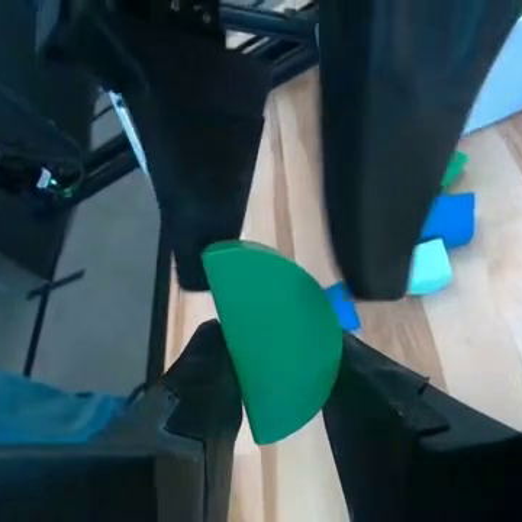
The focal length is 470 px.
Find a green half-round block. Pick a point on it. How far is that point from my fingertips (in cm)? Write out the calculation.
Where the fingertips would meet: pixel (277, 344), depth ≈ 10.9 cm
Green half-round block: pixel (282, 331), depth ≈ 8.8 cm
Ahead = object depth - fingertip depth = 8.8 - 10.9 = -2.1 cm
Right of the fingertips ≈ -0.1 cm
Down from the fingertips ≈ -0.6 cm
Straight-line distance = √(ahead² + right² + down²) = √((-2.1)² + (-0.1)² + (-0.6)²) = 2.2 cm
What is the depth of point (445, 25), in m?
0.071
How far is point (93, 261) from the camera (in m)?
2.226
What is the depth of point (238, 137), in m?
0.133
